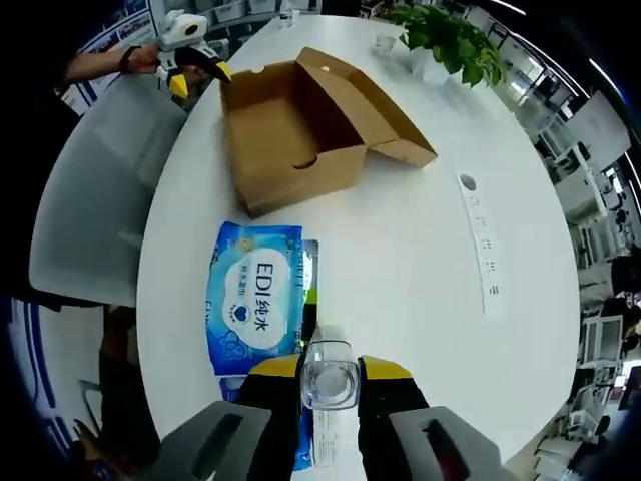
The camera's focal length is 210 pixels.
[request] depth from camera for the surface at (177, 235)
Round it.
[reply] ~26 cm.
[request] Depth-wise, which is further back, the surface at (190, 378) or the surface at (190, 190)?
[reply] The surface at (190, 190).
[request] Compute the norm of the vector from the surface at (312, 279) to the surface at (273, 368). Round it.
[reply] ~18 cm.
[request] Let me check the distance from the surface at (289, 267) to the surface at (190, 378). Round it.
[reply] ~22 cm.
[request] Who's closer to the camera, the surface at (289, 267) or the surface at (452, 219)?
[reply] The surface at (289, 267).
[request] Say the depth of the surface at (312, 279). Round it.
[reply] ~26 cm.
[request] What depth would a depth sensor at the camera report for the surface at (273, 368)? Round it.
[reply] ~9 cm.
